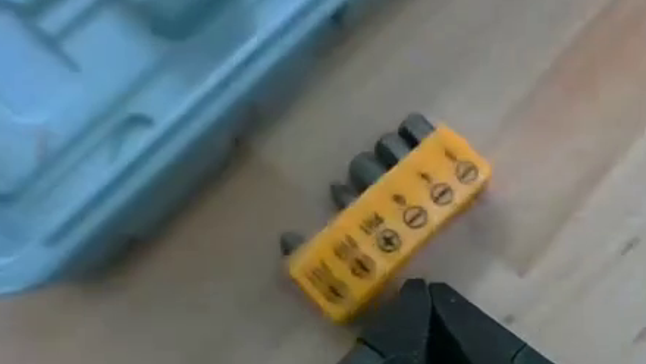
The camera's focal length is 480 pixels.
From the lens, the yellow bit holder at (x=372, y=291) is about 10cm away.
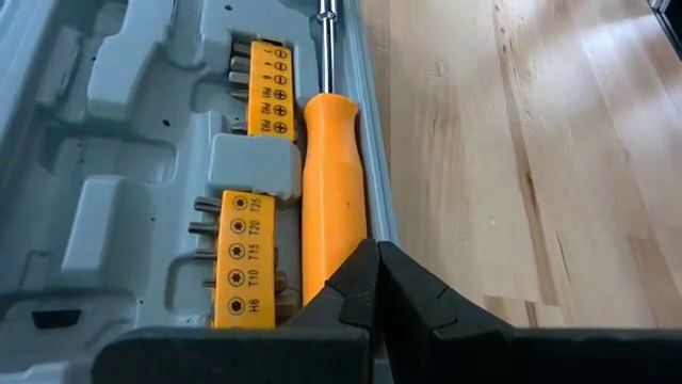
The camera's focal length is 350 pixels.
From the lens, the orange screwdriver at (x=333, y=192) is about 10cm away.
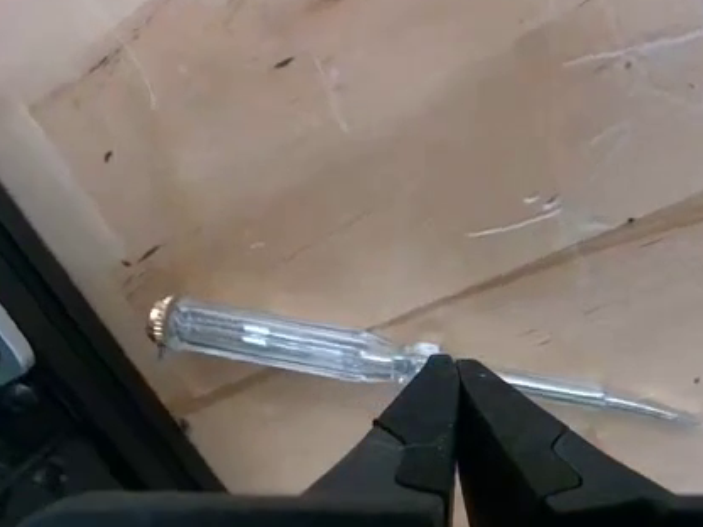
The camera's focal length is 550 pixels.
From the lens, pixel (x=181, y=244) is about 15cm away.
